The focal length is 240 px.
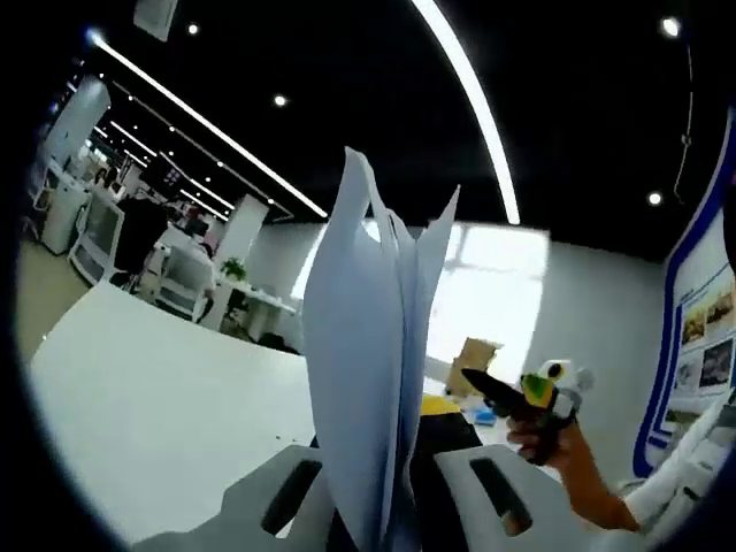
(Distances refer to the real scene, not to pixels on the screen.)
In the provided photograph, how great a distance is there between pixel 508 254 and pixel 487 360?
1.596 meters

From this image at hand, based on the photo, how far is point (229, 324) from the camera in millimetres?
3380

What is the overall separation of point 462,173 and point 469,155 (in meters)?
0.326

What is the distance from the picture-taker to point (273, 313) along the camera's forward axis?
126.37 inches

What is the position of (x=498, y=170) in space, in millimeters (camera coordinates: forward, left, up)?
(1832, -944, 926)

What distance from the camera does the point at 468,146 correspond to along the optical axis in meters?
2.345

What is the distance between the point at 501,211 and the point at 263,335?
370.6 centimetres

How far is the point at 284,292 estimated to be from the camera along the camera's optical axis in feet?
15.224

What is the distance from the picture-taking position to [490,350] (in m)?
1.566

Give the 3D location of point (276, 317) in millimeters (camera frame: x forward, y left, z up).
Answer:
(3143, 1621, -588)

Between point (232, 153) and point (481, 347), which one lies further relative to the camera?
point (232, 153)

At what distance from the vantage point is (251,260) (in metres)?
6.297

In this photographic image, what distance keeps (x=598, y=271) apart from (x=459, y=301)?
1746mm

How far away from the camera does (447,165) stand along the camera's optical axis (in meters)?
2.756

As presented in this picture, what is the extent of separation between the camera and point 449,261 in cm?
306.7

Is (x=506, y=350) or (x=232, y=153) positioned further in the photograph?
(x=232, y=153)

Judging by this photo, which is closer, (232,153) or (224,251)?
(232,153)

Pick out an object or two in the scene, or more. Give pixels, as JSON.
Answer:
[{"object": "white table", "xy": [150, 414]}]
